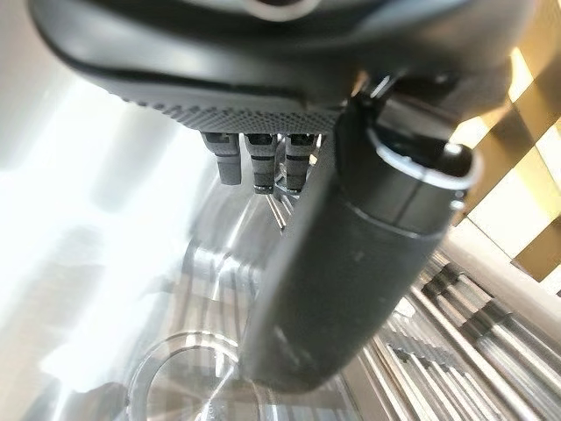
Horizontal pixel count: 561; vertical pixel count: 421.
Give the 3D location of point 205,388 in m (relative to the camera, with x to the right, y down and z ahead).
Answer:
(-0.081, 0.155, 0.257)

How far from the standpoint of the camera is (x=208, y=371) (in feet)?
0.89

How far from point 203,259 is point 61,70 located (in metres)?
0.27

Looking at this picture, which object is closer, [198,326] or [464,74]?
[464,74]

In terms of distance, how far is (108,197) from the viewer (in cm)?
33.7

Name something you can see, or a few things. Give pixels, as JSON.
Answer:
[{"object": "steel sink", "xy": [105, 264]}]

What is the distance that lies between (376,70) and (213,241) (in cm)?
40.1

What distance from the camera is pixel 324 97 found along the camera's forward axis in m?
0.06

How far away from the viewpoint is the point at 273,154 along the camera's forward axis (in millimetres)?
141

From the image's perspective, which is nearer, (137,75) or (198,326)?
(137,75)

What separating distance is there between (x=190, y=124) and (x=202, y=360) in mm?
270

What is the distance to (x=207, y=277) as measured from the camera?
1.251ft

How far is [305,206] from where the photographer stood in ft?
0.21

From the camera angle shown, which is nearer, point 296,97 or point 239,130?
point 296,97

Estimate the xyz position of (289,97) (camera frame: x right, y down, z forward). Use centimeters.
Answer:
(0.0, -2.6, 5.5)

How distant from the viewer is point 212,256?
420 mm

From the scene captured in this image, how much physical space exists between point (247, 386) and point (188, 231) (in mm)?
225

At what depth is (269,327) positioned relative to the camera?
72 millimetres
